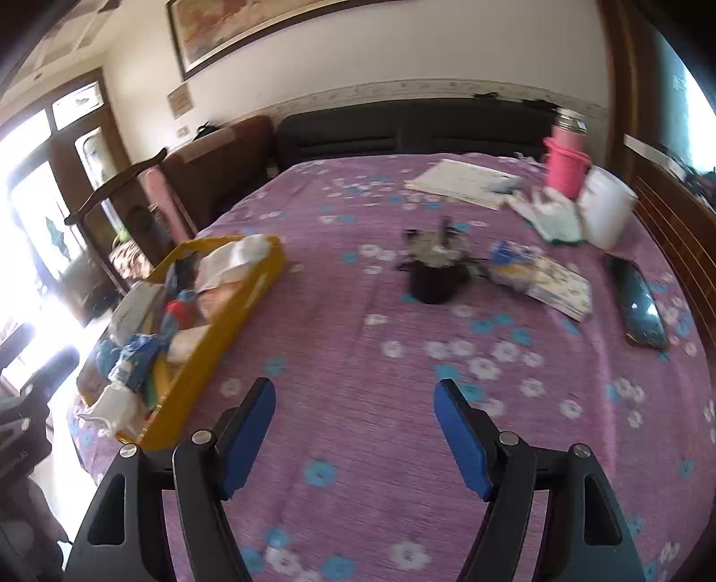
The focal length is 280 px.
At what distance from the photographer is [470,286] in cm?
28.3

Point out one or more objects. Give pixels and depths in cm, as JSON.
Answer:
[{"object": "purple-clothed bench", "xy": [403, 358], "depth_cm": 23.8}]

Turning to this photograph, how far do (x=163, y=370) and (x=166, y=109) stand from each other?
9.328ft

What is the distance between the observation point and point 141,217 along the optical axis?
69.2 cm

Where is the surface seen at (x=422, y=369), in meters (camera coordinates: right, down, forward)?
(0.059, 0.051, 0.227)

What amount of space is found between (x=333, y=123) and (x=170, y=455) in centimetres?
172.1

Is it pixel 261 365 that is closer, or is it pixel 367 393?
pixel 367 393

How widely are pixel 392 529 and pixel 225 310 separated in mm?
253

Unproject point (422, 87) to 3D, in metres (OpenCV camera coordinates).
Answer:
(0.401, -1.303, 1.189)

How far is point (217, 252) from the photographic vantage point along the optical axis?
339 millimetres

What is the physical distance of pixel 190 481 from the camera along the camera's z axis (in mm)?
50

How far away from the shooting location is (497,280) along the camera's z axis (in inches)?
10.10

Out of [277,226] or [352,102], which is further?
[352,102]

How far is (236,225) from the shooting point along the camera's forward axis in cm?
49.4

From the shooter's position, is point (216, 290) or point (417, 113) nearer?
point (216, 290)

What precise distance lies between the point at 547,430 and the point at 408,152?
1.446 metres

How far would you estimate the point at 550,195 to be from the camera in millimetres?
325

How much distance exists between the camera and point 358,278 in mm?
324
